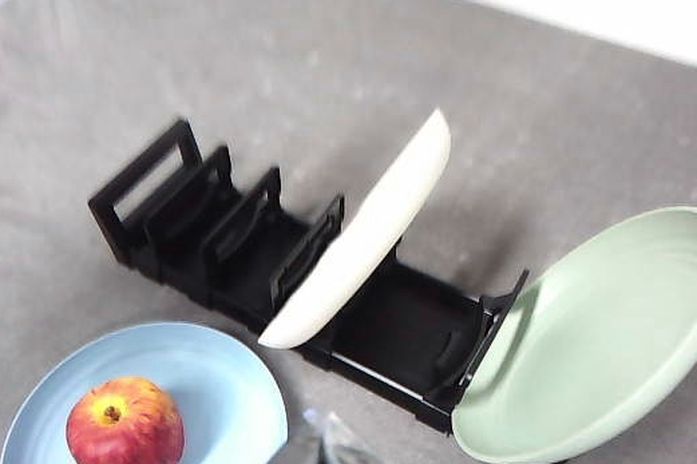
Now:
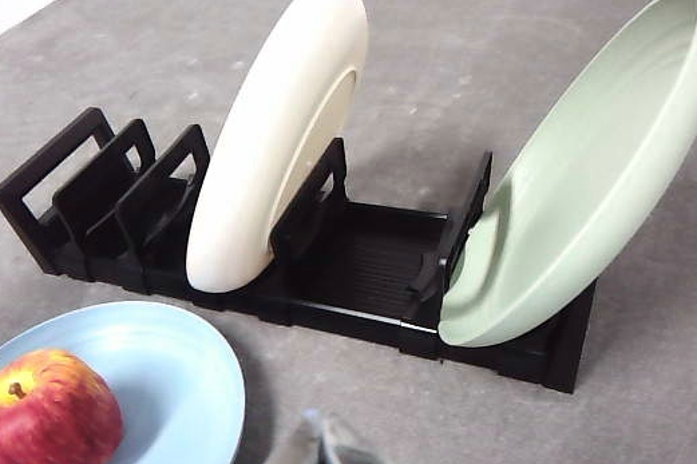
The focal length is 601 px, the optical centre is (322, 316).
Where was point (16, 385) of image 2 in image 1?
[111, 409]
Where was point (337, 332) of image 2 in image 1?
[367, 387]
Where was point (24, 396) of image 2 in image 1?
[118, 421]
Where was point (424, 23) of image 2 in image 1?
[499, 55]
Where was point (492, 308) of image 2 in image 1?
[500, 408]
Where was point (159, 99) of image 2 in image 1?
[234, 85]
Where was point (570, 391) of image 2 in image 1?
out of view
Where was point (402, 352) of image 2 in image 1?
[417, 418]
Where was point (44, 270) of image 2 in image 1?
[119, 262]
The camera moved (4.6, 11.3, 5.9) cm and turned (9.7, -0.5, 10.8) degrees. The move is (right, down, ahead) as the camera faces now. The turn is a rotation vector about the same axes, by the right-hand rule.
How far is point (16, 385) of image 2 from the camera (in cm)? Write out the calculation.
In image 1: (111, 409)
Lens distortion: small
With the camera's turn undone = (111, 409) rotated by (-9.7, 0.5, -10.8) degrees = (139, 556)
Parallax in y = 556 - 385 = 171 px
Pixels from centre = 556 - 316 = 240 px
Depth = (focal length * move down - pixels from centre * move ahead) / parallax = (601 * 11.3 - 240 * 5.9) / 171 = (6791.3 - 1416) / 171 = 5375.3 / 171 = 31.4 cm
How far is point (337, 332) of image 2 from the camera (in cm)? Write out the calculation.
In image 1: (367, 387)
Lens distortion: small
With the camera's turn undone = (367, 387) rotated by (-9.7, 0.5, -10.8) degrees = (397, 482)
Parallax in y = 482 - 332 = 150 px
Pixels from centre = 482 - 316 = 166 px
Depth = (focal length * move down - pixels from centre * move ahead) / parallax = (601 * 11.3 - 166 * 5.9) / 150 = (6791.3 - 979.4) / 150 = 5811.9 / 150 = 38.7 cm
